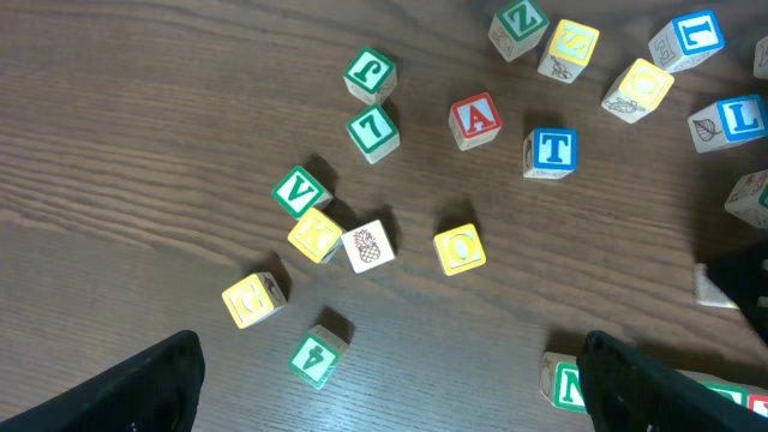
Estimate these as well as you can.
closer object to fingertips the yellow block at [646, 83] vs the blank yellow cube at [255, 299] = the blank yellow cube
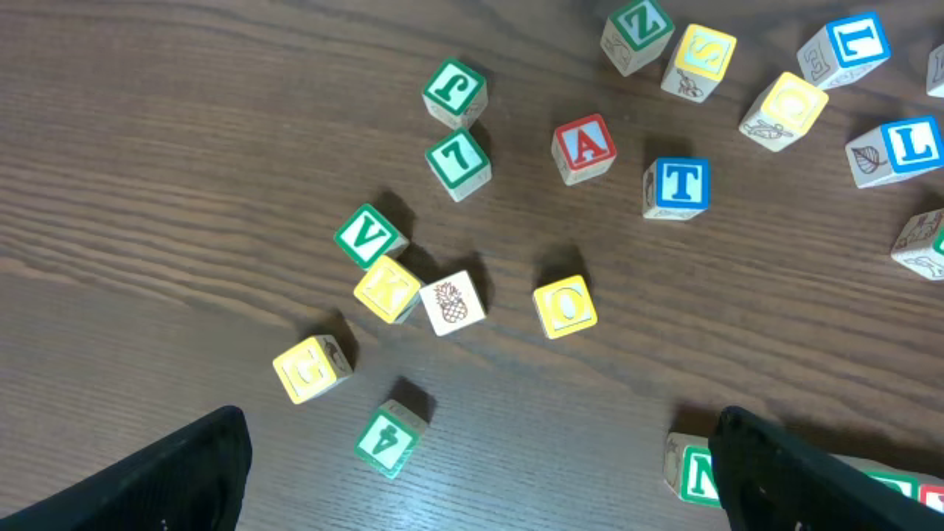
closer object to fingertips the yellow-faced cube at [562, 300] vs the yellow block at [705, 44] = the yellow-faced cube
